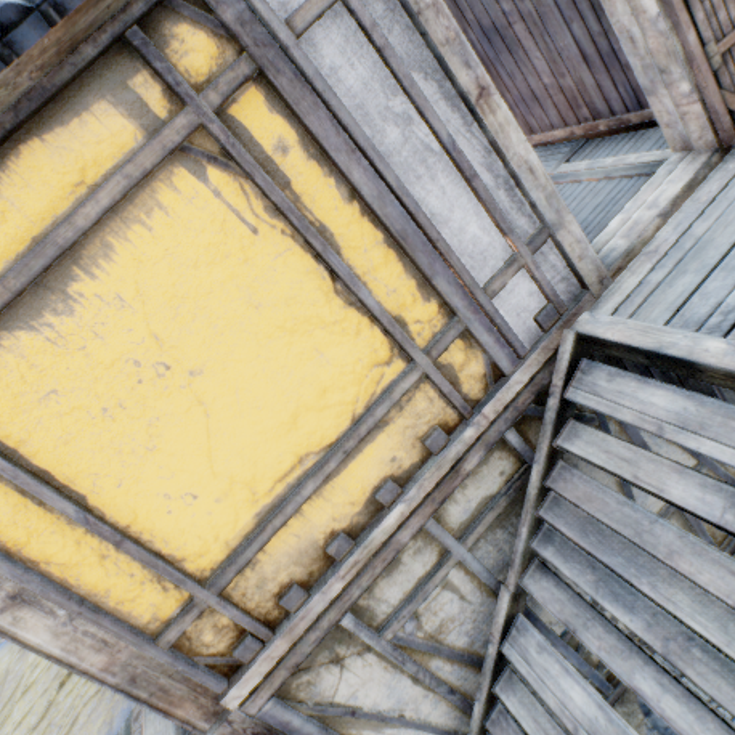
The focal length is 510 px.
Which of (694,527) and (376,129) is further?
(694,527)

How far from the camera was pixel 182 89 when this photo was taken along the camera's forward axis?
2.16m

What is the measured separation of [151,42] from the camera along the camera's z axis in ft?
6.82

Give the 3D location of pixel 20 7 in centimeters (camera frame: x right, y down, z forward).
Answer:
(-104, -108, 141)

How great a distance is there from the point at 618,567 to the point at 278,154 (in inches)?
111

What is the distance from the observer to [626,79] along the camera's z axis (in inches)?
172

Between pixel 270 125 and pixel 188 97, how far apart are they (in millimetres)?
390

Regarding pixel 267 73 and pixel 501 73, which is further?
pixel 501 73

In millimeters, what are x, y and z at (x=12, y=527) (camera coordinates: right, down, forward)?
(-1686, 748, 2397)

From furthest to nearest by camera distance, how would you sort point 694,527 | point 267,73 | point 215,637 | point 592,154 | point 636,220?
point 592,154 > point 694,527 > point 636,220 > point 215,637 > point 267,73

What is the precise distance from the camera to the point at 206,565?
286 centimetres

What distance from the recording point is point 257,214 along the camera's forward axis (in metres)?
2.47

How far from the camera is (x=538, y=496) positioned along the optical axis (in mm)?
3456

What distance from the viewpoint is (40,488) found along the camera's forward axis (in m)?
2.37

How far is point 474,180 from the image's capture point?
2.86 meters

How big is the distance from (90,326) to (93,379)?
0.25m

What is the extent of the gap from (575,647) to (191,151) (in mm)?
4491

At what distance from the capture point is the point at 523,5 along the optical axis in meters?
4.45

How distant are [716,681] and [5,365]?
3.49 metres

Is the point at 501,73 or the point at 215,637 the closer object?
the point at 215,637

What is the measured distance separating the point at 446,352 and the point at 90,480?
205 cm

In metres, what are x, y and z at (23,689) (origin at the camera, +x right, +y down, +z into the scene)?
(-3.06, 2.83, 4.59)

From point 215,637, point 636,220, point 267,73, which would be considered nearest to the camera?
point 267,73
